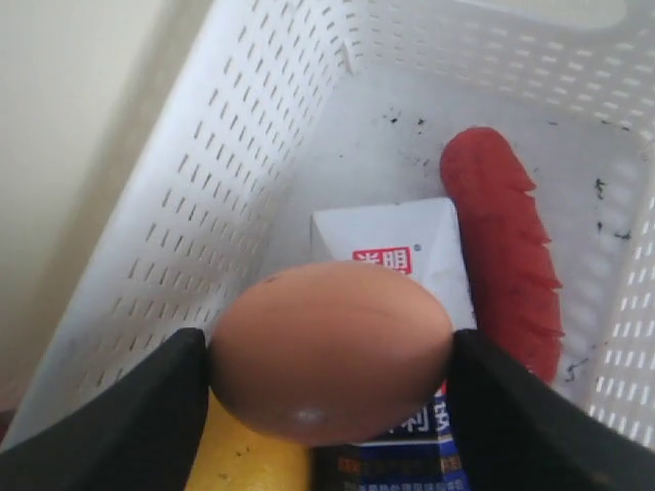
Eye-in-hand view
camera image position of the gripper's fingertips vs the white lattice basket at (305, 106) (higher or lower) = lower
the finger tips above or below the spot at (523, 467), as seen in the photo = above
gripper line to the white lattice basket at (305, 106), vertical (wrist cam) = 5 centimetres up
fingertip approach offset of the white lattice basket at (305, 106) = 10 centimetres
